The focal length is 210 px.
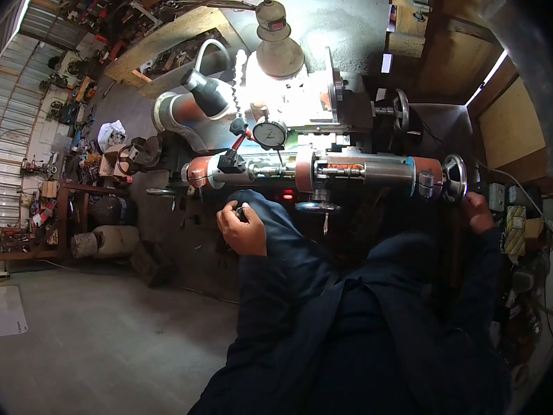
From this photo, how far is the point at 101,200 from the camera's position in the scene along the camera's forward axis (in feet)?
4.368

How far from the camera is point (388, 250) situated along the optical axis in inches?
20.83

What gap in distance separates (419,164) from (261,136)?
29.4 centimetres

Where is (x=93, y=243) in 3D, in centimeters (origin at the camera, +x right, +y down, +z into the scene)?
(-134.7, 26.0, 112.6)

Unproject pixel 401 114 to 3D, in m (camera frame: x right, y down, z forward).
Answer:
(0.325, -0.239, 0.443)

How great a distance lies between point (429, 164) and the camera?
1.041 ft

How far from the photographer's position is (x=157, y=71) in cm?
163.7

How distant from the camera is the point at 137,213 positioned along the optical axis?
152.9 cm

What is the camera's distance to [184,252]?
4.394ft

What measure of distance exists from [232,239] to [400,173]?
0.374 meters

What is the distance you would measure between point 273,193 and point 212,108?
438mm

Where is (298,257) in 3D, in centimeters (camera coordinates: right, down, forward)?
(5.3, 11.9, 49.5)

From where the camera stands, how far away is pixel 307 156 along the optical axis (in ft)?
1.295

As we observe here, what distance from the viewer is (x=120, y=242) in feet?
4.376

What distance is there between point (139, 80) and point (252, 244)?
2.931 feet

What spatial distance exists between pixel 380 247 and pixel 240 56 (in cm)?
58.1

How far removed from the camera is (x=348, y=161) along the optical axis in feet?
1.418
